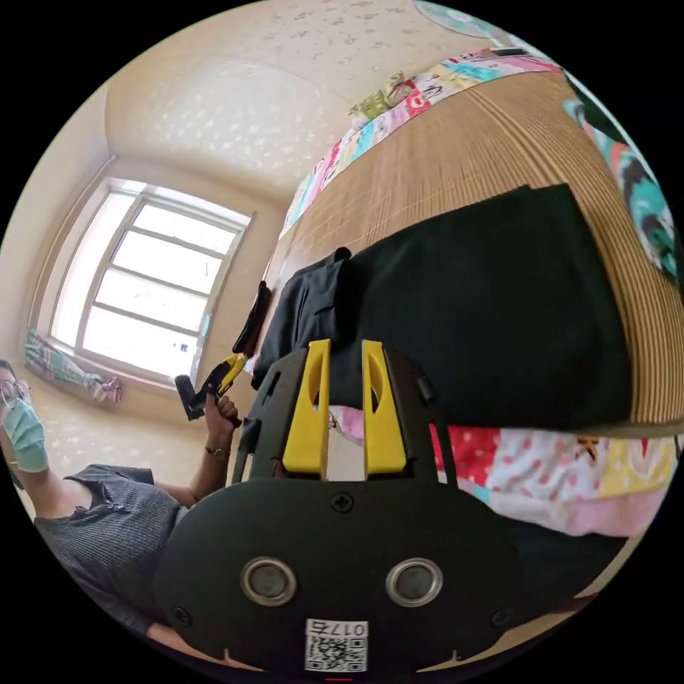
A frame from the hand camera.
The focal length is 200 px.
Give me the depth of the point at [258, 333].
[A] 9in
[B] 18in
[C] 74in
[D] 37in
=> D
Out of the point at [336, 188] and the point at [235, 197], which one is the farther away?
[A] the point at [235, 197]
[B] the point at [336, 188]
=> A
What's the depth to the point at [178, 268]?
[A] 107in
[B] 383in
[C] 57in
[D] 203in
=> C
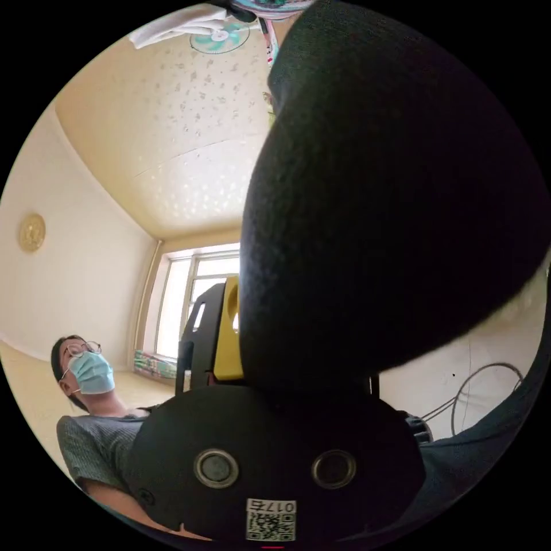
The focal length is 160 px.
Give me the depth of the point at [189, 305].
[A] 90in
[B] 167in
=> A
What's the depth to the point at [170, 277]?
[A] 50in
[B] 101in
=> B
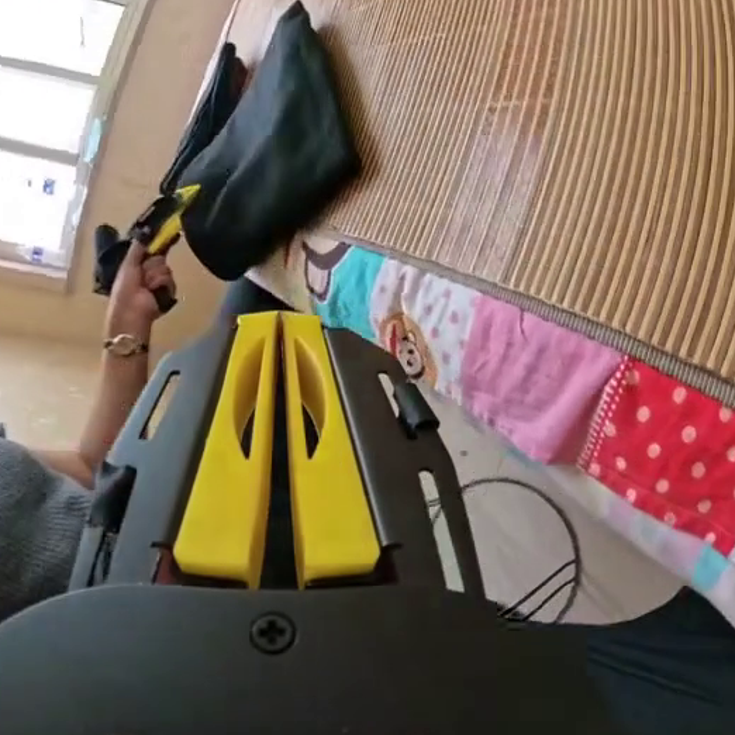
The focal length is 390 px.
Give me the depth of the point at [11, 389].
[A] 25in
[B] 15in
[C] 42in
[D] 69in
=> C
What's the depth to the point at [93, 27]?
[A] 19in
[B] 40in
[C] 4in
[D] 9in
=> B
